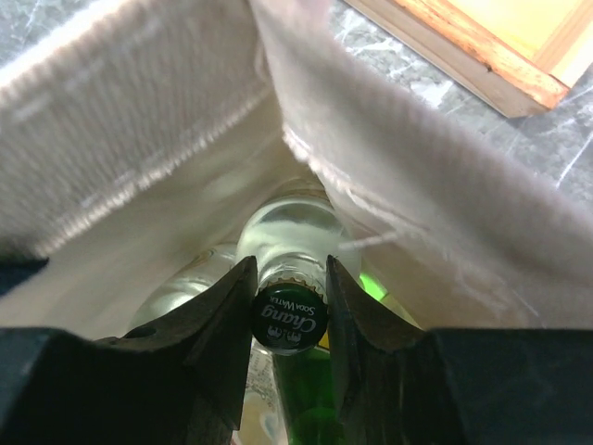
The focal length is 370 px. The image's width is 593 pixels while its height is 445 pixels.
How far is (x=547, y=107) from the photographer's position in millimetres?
211

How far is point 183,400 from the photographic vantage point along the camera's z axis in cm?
6.7

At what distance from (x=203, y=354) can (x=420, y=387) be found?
0.171 ft

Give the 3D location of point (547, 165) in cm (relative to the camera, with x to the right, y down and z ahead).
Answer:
(18.1, -4.1, 26.8)

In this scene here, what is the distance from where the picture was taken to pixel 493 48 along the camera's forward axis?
0.206 m

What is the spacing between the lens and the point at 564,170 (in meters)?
0.267

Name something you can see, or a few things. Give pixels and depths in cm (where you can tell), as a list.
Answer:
- clear glass bottle (293, 230)
- green bottle (310, 399): 16.6 cm

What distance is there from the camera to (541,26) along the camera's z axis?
24.4 centimetres

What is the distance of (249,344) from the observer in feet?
0.442

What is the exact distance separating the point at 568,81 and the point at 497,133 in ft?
0.205

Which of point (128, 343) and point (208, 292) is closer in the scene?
point (128, 343)

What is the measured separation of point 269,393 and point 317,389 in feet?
0.249

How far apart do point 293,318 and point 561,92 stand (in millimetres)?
205

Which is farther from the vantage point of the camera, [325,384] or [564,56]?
[564,56]

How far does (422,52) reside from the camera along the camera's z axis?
0.825 ft

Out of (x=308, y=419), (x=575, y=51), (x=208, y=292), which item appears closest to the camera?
(x=208, y=292)

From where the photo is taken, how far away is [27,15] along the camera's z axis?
0.900 ft

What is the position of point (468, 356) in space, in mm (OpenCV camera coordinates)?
(15, 12, 32)
